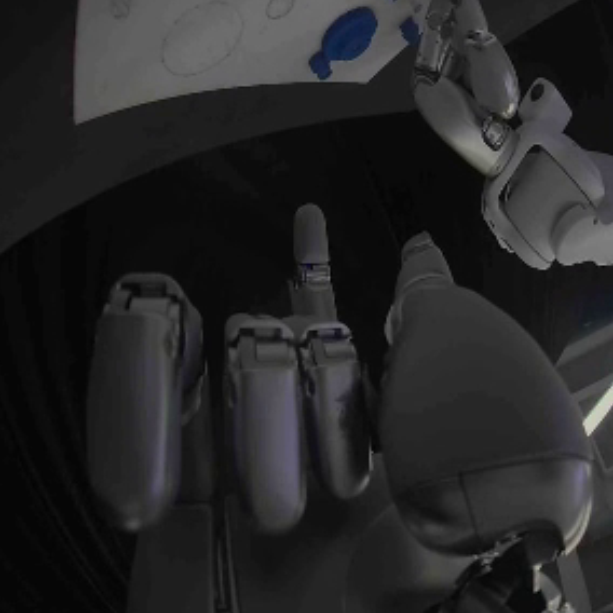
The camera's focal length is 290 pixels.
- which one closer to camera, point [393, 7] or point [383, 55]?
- point [393, 7]
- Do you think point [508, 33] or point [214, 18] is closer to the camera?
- point [214, 18]
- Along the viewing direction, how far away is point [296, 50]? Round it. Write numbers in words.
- twenty-five centimetres
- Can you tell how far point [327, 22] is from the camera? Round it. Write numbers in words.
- twenty-two centimetres
